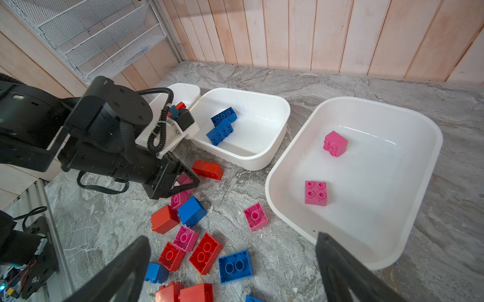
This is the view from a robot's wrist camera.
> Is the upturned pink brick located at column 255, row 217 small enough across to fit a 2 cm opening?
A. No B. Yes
A
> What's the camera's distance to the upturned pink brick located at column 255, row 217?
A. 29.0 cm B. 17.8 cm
A
